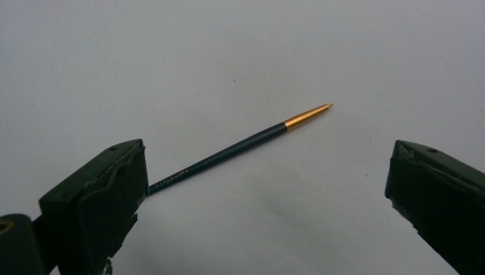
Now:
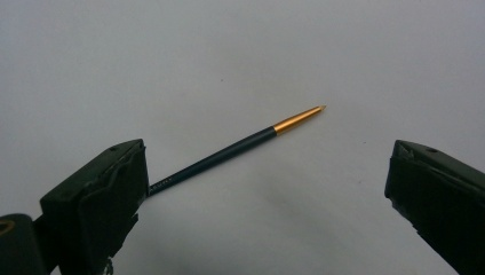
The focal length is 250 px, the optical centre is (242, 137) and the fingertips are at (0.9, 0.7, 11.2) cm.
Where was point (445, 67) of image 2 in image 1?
[444, 69]
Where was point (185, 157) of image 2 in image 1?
[187, 159]
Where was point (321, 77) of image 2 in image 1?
[327, 78]
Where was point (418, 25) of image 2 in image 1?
[417, 31]
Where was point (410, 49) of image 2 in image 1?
[410, 53]
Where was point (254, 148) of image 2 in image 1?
[262, 144]
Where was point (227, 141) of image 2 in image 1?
[236, 138]
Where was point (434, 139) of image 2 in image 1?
[434, 138]
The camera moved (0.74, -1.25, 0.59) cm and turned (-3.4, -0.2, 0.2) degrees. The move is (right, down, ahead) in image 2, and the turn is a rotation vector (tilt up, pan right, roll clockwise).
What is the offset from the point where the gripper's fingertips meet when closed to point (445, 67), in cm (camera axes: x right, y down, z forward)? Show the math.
In image 1: (444, 69)
Lens distortion: small
With the camera's turn undone = (444, 69) rotated by (3.4, 0.2, -0.2) degrees = (449, 52)
Parallax in y = 52 - 67 = -15 px
Pixels from centre = 52 - 137 = -85 px
Depth = (focal length * move down - pixels from centre * move ahead) / parallax = (250 * (-1.25) - (-85) * 0.59) / (-15) = (-312.5 - (-50.15)) / (-15) = -262.35 / (-15) = 17.5 cm
Right of the camera: about 14.4 cm
Down from the camera: about -5.0 cm
Offset = (right, down, depth) - fingertips = (14.4, -5.0, 17.5) - (0.9, 0.7, 11.2) = (13.5, -5.7, 6.3) cm
Would the fingertips close on that exact spot? no
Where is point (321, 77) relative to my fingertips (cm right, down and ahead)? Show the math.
In image 1: (327, 78)
Lens distortion: small
With the camera's turn undone = (327, 78) rotated by (3.4, 0.2, -0.2) degrees = (329, 62)
Parallax in y = 62 - 77 = -15 px
Pixels from centre = 62 - 137 = -75 px
Depth = (focal length * move down - pixels from centre * move ahead) / parallax = (250 * (-1.25) - (-75) * 0.59) / (-15) = (-312.5 - (-44.25)) / (-15) = -268.25 / (-15) = 17.9 cm
Right of the camera = (x - centre x) * depth / focal length = (321 - 242) * 17.9 / 250 = 5.7 cm
Down from the camera = (y - centre y) * depth / focal length = (77 - 137) * 17.9 / 250 = -4.3 cm
Offset = (right, down, depth) - fingertips = (5.7, -4.3, 17.9) - (0.9, 0.7, 11.2) = (4.8, -5.0, 6.7) cm
Would the fingertips close on that exact spot? no
